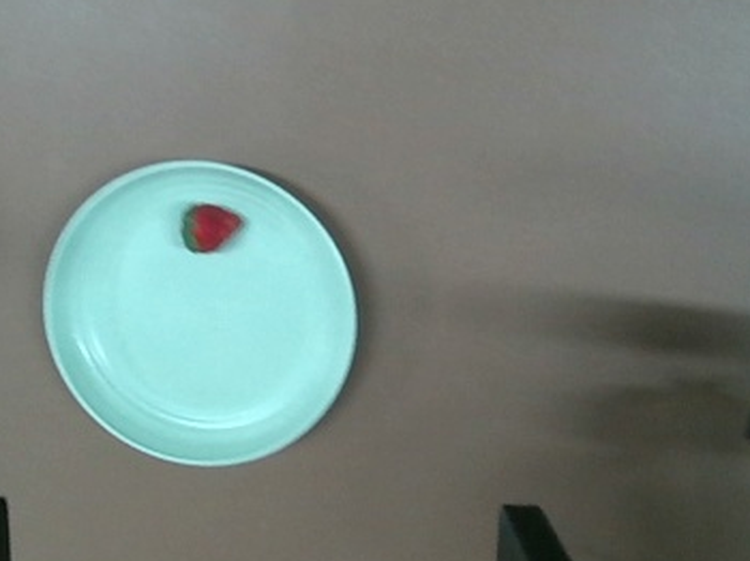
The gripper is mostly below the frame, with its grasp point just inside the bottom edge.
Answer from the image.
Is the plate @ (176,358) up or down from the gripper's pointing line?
down
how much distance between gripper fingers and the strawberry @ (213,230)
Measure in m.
0.355m
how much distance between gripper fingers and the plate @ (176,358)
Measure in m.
0.396m
